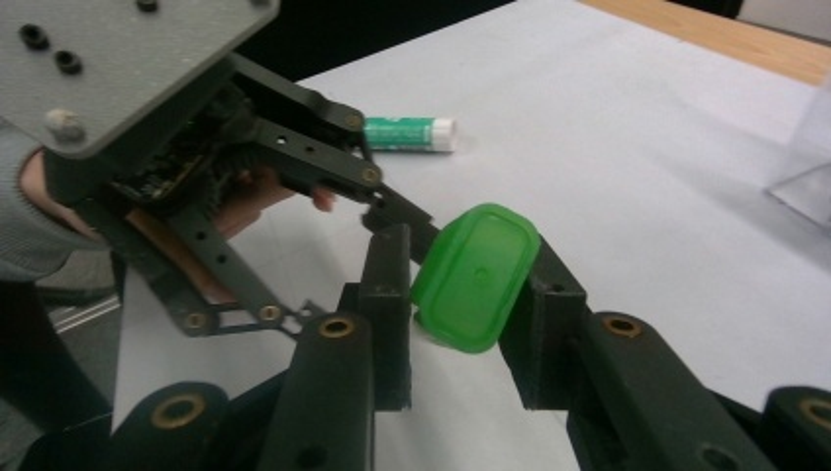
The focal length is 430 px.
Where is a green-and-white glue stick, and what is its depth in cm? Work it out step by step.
Pixel: (410, 134)
Opposite edges: (410, 118), (410, 150)
Size in the image = 150 - 118 = 32 px
Real size: about 2.3 cm
Distance = focal length * real size / size in the image = 430 * 2.3 / 32 = 30.9 cm
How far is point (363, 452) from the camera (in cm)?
4.7
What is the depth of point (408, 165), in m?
0.325
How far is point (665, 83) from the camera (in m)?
0.340
